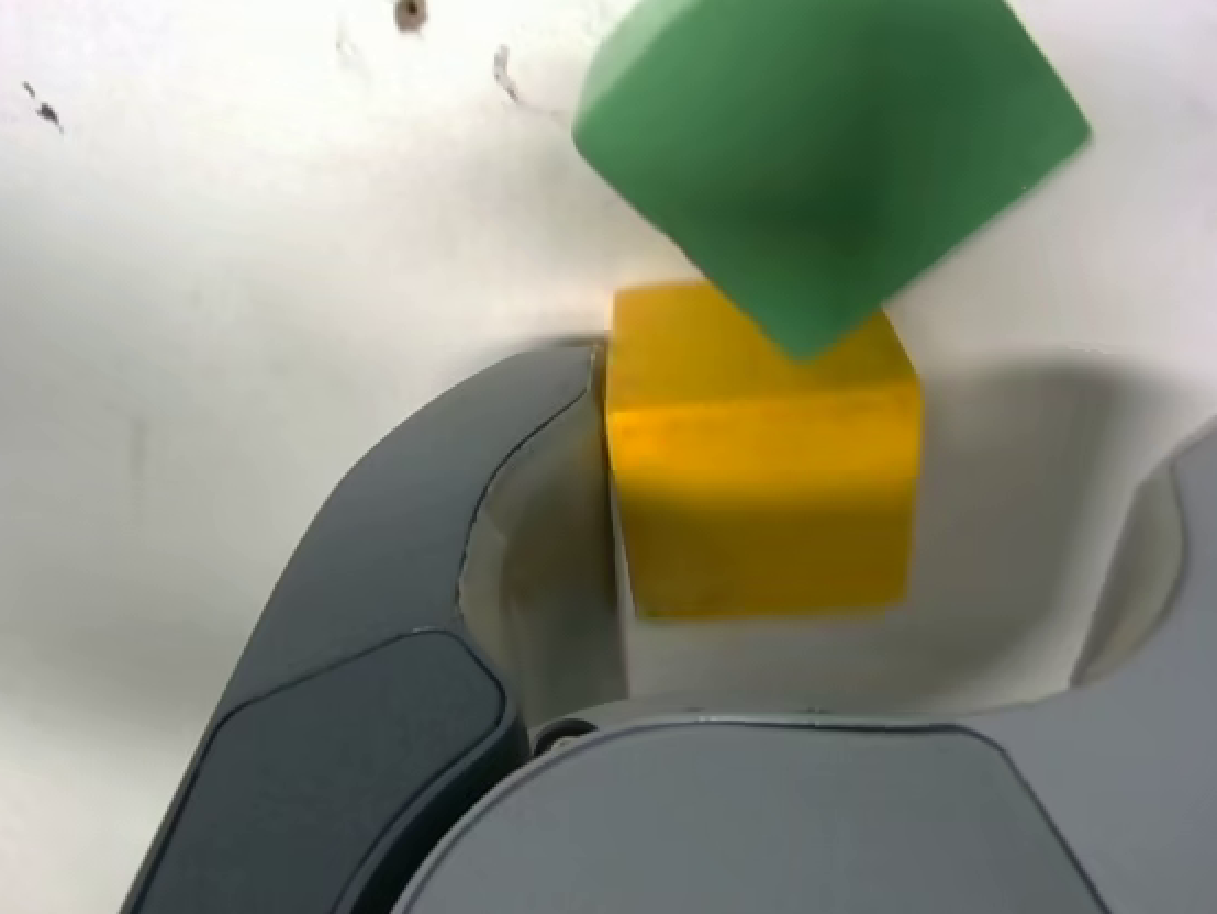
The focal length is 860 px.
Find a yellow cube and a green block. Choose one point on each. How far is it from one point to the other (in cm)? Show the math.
Yellow cube: pixel (763, 466), depth ≈ 10.9 cm
Green block: pixel (827, 95), depth ≈ 8.7 cm
Gap across the image ≈ 3.9 cm
Depth gap = 10.9 - 8.7 = 2.2 cm
Total distance = sqrt(gap across the image^2 + depth gap^2) = sqrt(3.9^2 + 2.2^2) = 4.5 cm
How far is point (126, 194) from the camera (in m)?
0.138
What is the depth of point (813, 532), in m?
0.112
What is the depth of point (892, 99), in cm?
8.6
